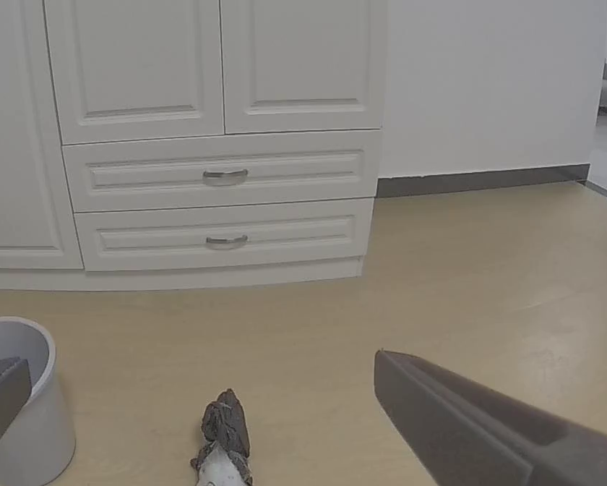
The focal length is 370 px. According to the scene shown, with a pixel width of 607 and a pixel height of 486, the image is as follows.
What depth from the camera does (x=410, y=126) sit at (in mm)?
1586

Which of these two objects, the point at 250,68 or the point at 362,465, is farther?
the point at 250,68

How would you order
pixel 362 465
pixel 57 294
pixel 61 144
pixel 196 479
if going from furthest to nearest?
pixel 57 294 > pixel 61 144 > pixel 362 465 > pixel 196 479

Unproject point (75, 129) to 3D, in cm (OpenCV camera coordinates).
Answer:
(-51.9, -25.4, 72.8)

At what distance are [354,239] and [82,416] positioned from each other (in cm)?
79.8

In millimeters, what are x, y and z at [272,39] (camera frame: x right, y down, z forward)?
(-50, -445, 756)

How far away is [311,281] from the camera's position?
1.13 meters

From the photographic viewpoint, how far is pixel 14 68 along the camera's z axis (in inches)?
24.07

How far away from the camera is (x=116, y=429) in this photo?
25.00 inches

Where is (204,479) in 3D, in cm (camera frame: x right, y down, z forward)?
(-13.2, 37.6, 53.9)

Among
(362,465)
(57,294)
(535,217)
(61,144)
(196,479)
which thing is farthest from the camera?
(535,217)

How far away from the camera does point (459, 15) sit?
4.566 ft

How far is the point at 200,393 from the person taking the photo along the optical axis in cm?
74.9

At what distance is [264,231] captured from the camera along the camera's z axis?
0.99 meters

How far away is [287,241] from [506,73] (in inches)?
53.30

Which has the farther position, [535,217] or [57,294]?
[535,217]

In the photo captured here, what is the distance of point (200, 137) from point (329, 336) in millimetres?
569

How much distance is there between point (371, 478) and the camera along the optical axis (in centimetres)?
63.4

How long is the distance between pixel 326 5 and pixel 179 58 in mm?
354

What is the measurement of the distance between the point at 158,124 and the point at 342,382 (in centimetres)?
70.3

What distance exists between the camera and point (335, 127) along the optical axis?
2.949 ft

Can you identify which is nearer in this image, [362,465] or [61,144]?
[362,465]

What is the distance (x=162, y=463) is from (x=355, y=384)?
0.42 meters
